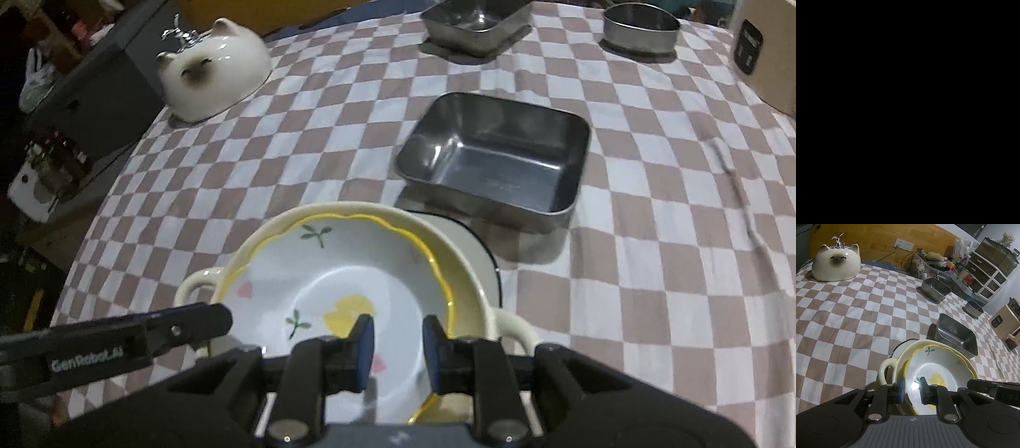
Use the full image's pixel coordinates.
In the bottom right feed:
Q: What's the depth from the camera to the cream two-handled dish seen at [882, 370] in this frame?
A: approx. 0.154 m
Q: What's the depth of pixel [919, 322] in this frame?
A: approx. 0.358 m
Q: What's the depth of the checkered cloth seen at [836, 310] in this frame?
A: approx. 0.274 m
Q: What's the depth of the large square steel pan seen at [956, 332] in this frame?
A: approx. 0.375 m
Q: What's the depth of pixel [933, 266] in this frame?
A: approx. 0.925 m
